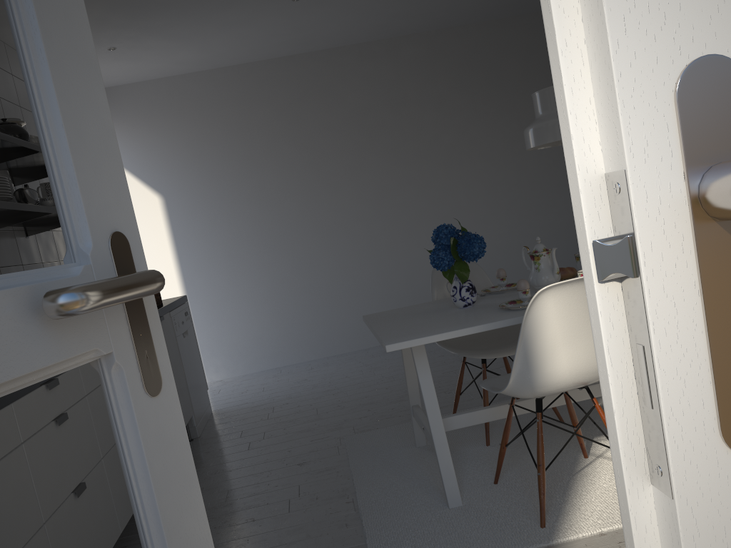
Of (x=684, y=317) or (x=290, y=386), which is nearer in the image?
(x=684, y=317)

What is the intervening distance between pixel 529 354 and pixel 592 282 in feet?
5.53

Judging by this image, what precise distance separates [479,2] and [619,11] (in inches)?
200

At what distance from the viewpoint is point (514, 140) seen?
5553mm

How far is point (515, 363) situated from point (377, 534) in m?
0.79

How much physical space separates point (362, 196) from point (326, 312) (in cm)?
106

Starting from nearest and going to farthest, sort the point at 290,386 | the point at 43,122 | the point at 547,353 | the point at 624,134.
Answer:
the point at 624,134 → the point at 43,122 → the point at 547,353 → the point at 290,386

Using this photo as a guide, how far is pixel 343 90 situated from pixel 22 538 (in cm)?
448

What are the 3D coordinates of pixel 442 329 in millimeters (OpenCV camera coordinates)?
(276, 109, 2256)

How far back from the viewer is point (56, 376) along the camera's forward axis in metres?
2.04

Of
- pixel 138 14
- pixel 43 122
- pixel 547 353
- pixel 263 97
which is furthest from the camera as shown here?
pixel 263 97

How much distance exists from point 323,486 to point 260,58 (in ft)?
12.4

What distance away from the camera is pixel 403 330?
2.38 meters

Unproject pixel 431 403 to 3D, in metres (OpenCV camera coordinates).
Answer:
(0.25, 0.40, 2.39)

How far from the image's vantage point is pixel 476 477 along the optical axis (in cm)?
253

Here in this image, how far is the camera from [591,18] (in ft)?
1.10

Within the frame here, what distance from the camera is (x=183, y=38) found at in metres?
4.39

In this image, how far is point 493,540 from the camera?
2.04 m

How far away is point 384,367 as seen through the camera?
187 inches

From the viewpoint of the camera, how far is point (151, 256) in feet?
17.5

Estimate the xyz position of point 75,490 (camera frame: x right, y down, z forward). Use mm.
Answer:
(-915, 605, 1995)

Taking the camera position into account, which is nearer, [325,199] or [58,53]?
[58,53]
